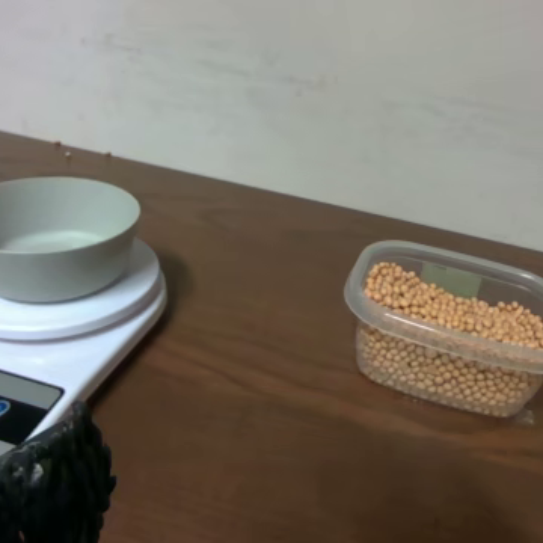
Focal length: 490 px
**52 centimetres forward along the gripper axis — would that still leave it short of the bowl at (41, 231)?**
no

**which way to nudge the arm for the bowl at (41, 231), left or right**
left

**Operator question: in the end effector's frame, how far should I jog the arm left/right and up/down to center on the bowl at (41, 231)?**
left by 22.9 centimetres, down by 6.0 centimetres

